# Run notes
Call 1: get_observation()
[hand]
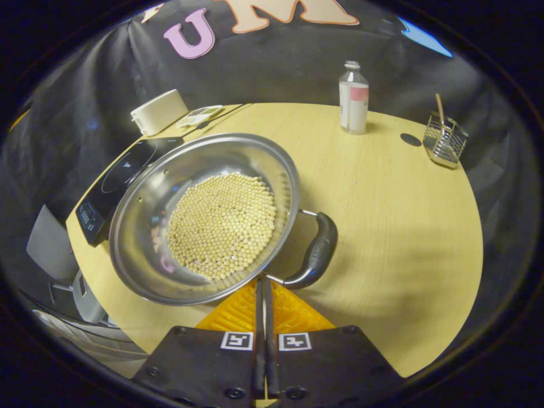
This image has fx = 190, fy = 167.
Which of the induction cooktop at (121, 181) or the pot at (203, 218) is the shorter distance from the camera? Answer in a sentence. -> Comparing the induction cooktop at (121, 181) with the pot at (203, 218), the nearer to the camera is the pot.
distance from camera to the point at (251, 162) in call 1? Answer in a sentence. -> From where the picture was taken, the point at (251, 162) in call 1 is about 0.265 m away.
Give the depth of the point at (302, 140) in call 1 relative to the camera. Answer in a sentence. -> The point at (302, 140) in call 1 sits 0.376 m from the camera.
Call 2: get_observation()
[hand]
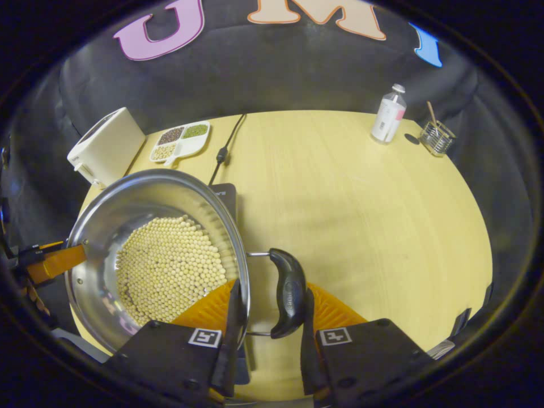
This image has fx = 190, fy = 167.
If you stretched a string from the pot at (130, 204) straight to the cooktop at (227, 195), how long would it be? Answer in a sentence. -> The Euclidean distance from the pot at (130, 204) to the cooktop at (227, 195) measures 0.148 m.
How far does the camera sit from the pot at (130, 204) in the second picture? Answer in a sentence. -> The camera sees the pot at (130, 204) in the second picture at a depth of 0.201 m.
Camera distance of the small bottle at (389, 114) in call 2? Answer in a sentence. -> The camera is separated from the small bottle at (389, 114) in call 2 by 0.313 m.
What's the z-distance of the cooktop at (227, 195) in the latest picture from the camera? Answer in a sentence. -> The cooktop at (227, 195) in the latest picture appears at a camera distance of 0.257 m.
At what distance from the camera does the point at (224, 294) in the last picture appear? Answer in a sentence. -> Measured from the camera, the point at (224, 294) in the last picture is 0.115 m away.
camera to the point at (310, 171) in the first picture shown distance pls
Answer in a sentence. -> The camera is separated from the point at (310, 171) in the first picture shown by 0.309 m.
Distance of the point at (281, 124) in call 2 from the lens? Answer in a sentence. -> The range from the camera to the point at (281, 124) in call 2 is 0.441 m.
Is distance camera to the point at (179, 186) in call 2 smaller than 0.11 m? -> No
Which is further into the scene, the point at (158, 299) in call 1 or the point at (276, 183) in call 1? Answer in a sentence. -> When the point at (158, 299) in call 1 and the point at (276, 183) in call 1 are compared by camera distance, the farther is the point at (276, 183) in call 1.
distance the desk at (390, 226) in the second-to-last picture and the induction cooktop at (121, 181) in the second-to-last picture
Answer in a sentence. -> distance from the desk at (390, 226) in the second-to-last picture to the induction cooktop at (121, 181) in the second-to-last picture is roughly 0.531 m
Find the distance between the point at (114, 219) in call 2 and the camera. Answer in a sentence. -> The scene depth at the point at (114, 219) in call 2 is 0.197 m.
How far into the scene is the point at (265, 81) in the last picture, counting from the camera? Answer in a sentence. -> The point at (265, 81) in the last picture is at a depth of 0.384 m.
